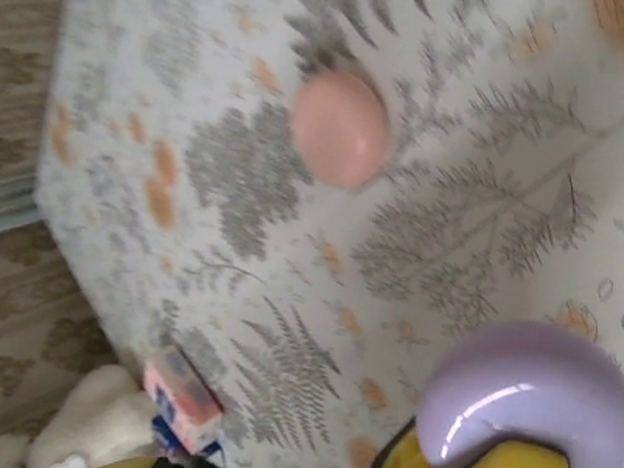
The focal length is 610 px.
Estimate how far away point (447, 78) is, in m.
0.22
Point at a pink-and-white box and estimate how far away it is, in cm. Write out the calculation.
Location: (190, 408)
Edges: (154, 356), (213, 444)
Span in pixels = sqrt((213 - 154)^2 + (444 - 356)^2) = 106 px
Physical span ≈ 8.7 cm
Depth = focal length * physical span / span in pixels = 610 * 8.7 / 106 = 50.1 cm
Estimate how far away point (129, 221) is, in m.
0.49
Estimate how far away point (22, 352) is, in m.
0.66
